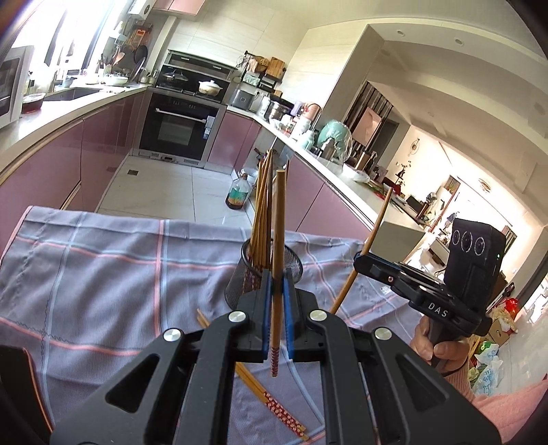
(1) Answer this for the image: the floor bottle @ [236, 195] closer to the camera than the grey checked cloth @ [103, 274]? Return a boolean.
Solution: false
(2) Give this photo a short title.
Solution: Chopsticks over a checked tablecloth
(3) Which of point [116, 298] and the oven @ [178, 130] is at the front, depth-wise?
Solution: point [116, 298]
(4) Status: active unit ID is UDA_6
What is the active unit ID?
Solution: The active unit ID is UDA_6.
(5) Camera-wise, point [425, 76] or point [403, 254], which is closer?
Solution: point [403, 254]
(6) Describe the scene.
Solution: A black gripper holds a wooden stick upright above a table covered with a grey-blue checked cloth, where a dark wire holder contains more sticks. Behind it is a kitchen with mauve cabinets, an oven and cluttered counters. On the right, a hand grips a second black device that is also holding a stick.
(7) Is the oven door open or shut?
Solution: The oven door is shut.
